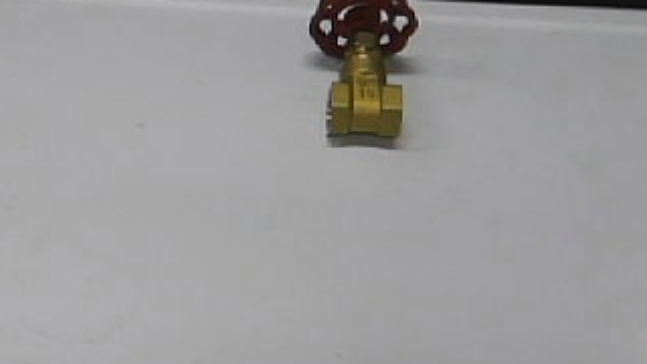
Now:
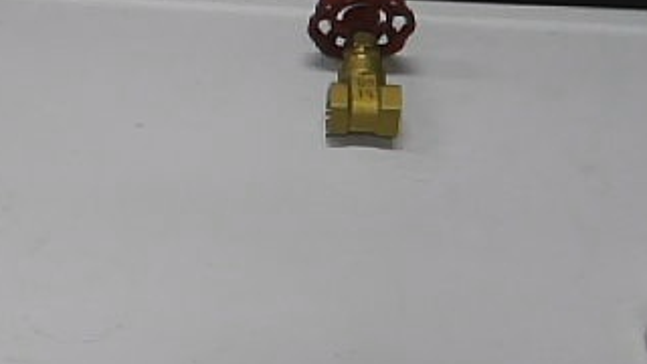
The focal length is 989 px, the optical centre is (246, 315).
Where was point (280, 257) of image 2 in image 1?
[282, 258]
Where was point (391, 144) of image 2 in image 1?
[392, 144]
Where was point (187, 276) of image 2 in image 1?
[188, 276]
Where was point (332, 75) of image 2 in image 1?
[333, 75]
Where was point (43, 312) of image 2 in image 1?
[43, 312]
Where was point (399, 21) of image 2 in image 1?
[400, 21]
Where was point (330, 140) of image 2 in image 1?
[331, 140]
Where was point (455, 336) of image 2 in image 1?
[459, 337]
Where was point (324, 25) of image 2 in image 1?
[325, 25]
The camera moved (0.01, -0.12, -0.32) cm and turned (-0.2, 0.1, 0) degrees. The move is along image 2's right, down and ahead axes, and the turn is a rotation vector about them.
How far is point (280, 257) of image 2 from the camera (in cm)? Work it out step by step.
Same point in image 1: (282, 258)
Lens distortion: small
With the camera's turn undone = (282, 258) rotated by (0.2, -0.1, 0) degrees = (280, 255)
Parallax in y = 255 - 257 = -2 px, too small to triangulate
Estimated depth ≈ 43.0 cm
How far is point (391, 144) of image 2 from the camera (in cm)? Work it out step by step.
Same point in image 1: (392, 144)
Lens distortion: small
With the camera's turn undone = (392, 144) rotated by (0.2, -0.1, 0) degrees = (390, 140)
Parallax in y = 140 - 144 = -4 px, too small to triangulate
Estimated depth ≈ 47.9 cm
